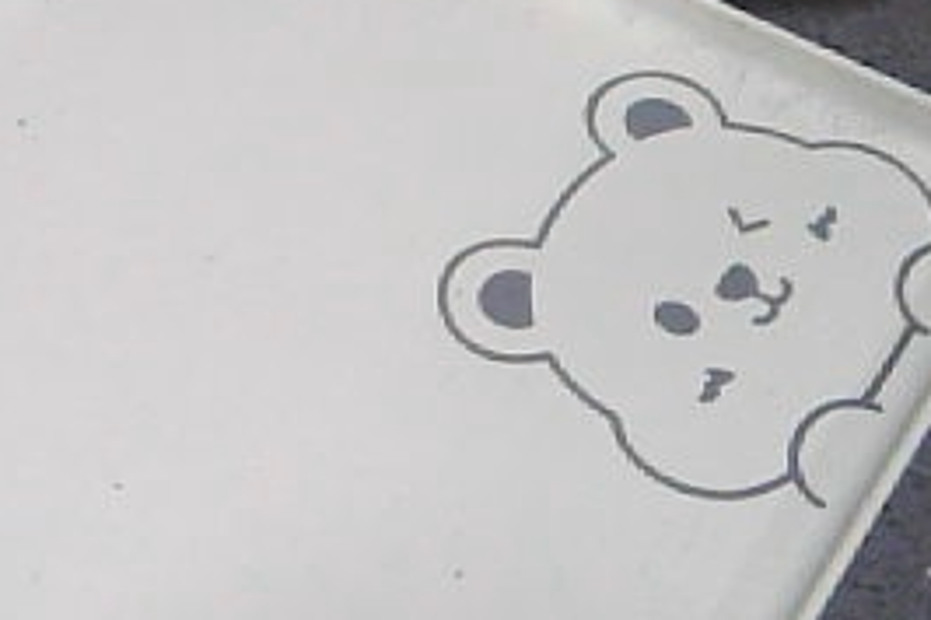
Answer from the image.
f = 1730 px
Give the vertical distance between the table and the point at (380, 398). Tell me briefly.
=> Relative to the table, the height of the point at (380, 398) is 0.0cm.
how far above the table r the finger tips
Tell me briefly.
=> The tool tip's height over the table is 20.4cm.
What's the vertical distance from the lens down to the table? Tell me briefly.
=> The camera is 31.7cm above the table.
